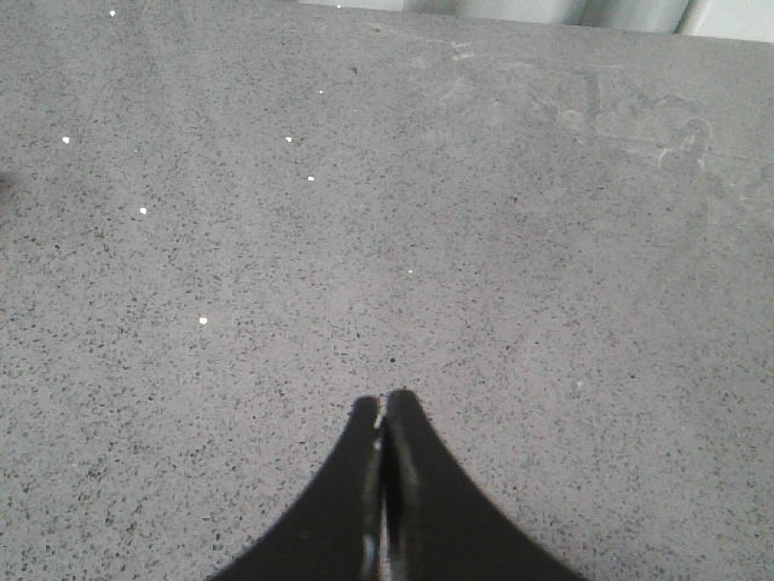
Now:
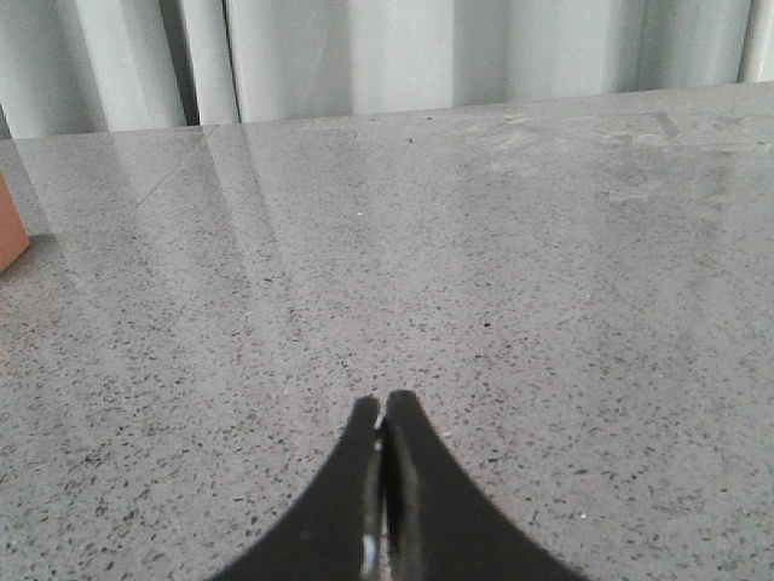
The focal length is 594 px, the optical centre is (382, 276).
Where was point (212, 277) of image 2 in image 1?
[166, 267]
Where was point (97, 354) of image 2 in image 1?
[77, 357]
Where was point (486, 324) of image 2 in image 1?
[392, 360]
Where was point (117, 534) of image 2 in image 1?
[124, 542]
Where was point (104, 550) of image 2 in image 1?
[117, 555]
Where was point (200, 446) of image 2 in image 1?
[174, 467]
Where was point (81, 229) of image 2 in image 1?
[28, 169]
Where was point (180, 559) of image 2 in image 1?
[171, 565]
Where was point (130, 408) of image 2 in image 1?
[115, 423]
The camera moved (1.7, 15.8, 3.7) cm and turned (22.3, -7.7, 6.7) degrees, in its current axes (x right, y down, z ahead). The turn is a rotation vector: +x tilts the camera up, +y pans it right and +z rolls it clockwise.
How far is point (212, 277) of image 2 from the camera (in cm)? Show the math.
Match in image 1: (166, 267)
Lens distortion: small
Without the rotation = (166, 267) rotated by (-22.3, 7.7, -6.7) degrees = (254, 527)
Shift in y = 527 - 277 = 250 px
Pixels from centre = 527 - 276 = 251 px
Depth = (focal length * move down - pixels from centre * move ahead) / shift = (594 * 15.8 - 251 * 3.7) / 250 = (9385.2 - 928.7) / 250 = 8456.5 / 250 = 33.8 cm
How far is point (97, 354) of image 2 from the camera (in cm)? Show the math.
Match in image 1: (77, 357)
Lens distortion: small
Without the rotation = (77, 357) rotated by (-22.3, 7.7, -6.7) degrees = (162, 642)
Shift in y = 642 - 354 = 288 px
Pixels from centre = 642 - 276 = 366 px
Depth = (focal length * move down - pixels from centre * move ahead) / shift = (594 * 15.8 - 366 * 3.7) / 288 = (9385.2 - 1354.2) / 288 = 8031 / 288 = 27.9 cm
